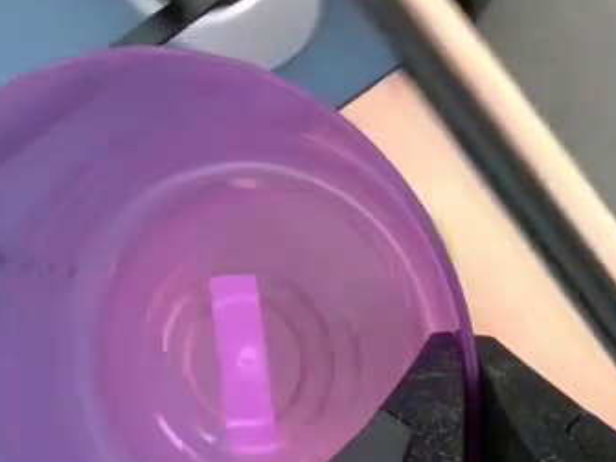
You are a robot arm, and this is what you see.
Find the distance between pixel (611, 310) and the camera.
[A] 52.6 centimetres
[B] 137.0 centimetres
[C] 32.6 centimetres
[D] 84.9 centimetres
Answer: C
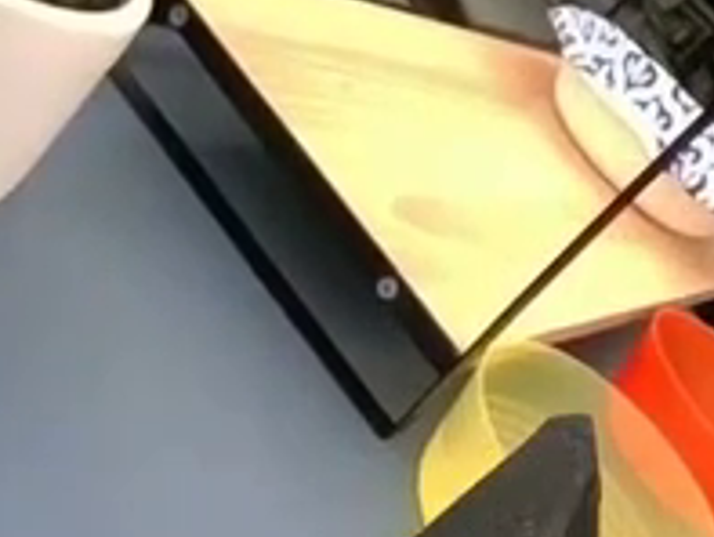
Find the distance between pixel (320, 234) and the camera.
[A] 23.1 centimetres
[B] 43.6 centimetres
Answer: B
